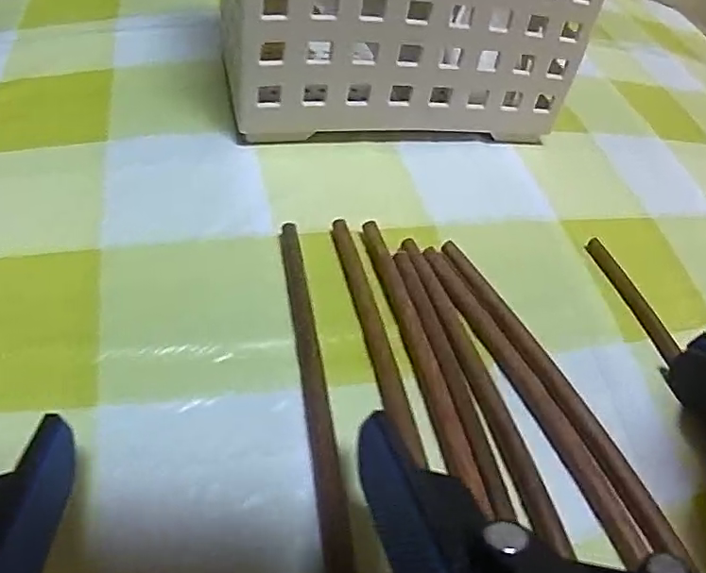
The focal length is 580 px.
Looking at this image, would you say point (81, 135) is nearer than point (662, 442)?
No

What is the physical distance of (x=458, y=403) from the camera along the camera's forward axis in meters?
0.160

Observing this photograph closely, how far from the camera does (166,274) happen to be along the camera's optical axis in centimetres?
17.2

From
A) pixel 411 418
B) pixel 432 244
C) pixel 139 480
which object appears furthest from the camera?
pixel 432 244

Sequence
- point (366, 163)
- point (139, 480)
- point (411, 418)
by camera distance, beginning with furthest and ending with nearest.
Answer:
point (366, 163)
point (411, 418)
point (139, 480)

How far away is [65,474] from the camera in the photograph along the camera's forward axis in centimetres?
10.5

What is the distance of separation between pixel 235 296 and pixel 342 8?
10.2 cm

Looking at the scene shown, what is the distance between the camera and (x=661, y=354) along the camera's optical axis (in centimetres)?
18.9

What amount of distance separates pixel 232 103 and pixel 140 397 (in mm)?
140

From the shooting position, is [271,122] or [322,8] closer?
[322,8]

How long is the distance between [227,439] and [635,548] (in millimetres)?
120

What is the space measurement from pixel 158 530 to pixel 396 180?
14.9 cm

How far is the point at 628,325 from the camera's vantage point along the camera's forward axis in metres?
0.195

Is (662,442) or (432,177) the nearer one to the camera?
(662,442)

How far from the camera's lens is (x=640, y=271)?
215 millimetres

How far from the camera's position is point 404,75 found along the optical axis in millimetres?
208

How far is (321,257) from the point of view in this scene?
7.40 inches

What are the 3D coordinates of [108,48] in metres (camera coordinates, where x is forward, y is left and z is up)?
(0.252, 0.116, 0.119)

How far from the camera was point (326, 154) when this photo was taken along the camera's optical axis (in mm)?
221

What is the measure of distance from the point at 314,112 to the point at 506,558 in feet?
0.573

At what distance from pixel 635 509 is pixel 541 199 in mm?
127

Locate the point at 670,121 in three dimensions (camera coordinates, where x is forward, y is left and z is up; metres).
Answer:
(0.308, -0.199, 0.096)

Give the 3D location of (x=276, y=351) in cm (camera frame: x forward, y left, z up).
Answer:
(16.2, 2.1, -1.8)
